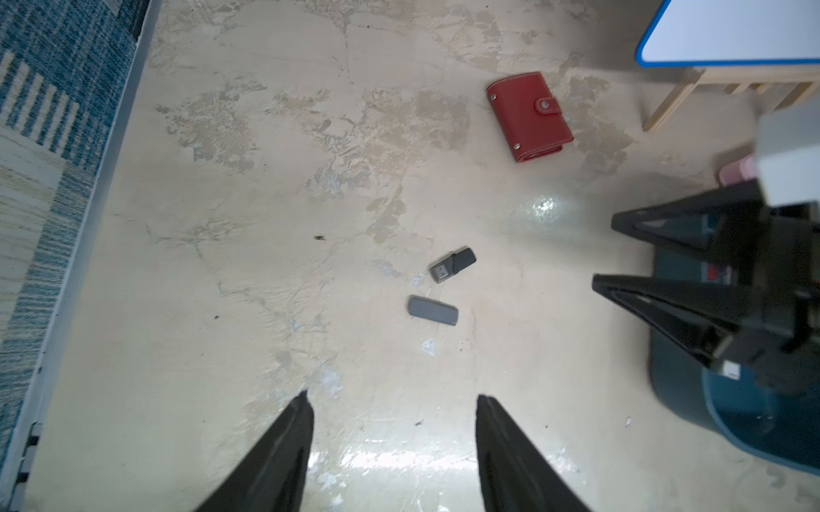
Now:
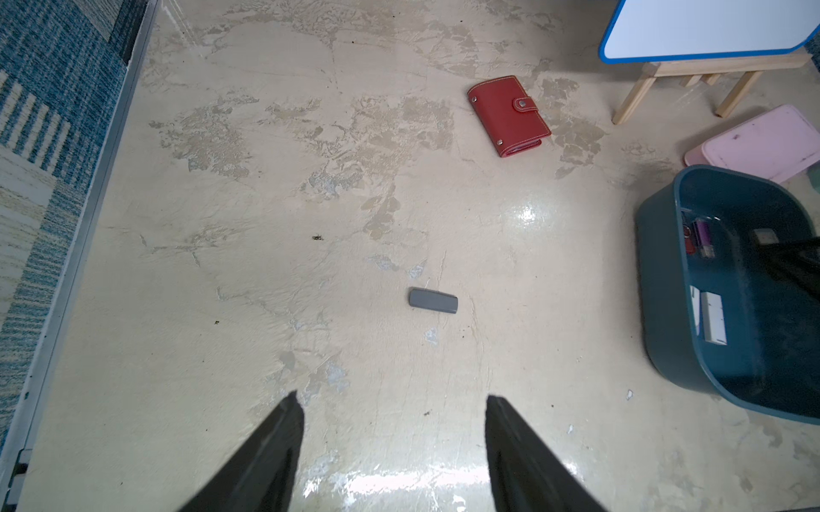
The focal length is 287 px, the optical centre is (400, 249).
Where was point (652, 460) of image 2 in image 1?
[644, 489]
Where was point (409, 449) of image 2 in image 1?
[398, 457]
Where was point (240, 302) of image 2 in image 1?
[240, 299]
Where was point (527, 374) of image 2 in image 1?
[523, 392]
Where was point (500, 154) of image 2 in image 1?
[516, 159]
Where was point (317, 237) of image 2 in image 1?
[319, 237]
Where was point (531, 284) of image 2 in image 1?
[536, 301]
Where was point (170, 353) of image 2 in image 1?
[171, 345]
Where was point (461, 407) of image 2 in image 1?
[453, 420]
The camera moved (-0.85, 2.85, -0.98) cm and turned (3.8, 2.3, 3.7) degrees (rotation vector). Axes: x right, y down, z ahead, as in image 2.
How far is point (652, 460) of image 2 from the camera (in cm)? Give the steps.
Match in image 1: (644, 489)
Lens distortion: small, but non-square pixels can throw off triangulation
Depth by eye ~ 29.8 cm
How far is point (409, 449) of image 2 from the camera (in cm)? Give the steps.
Match in image 1: (398, 457)
Lens distortion: small, but non-square pixels can throw off triangulation
Depth by eye ~ 28.0 cm
